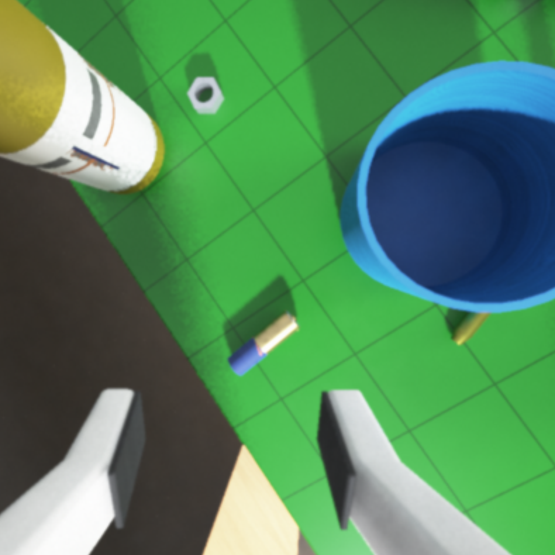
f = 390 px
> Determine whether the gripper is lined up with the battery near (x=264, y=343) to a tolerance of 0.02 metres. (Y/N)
N
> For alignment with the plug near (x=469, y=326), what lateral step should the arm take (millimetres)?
Right: 137 millimetres
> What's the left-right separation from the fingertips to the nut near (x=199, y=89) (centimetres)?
Left: 2.1 centimetres
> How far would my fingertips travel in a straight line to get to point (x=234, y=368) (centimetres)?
13.6 centimetres
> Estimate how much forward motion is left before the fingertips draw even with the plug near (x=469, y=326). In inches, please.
4.2 inches
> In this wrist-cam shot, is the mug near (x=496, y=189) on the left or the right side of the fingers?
Right
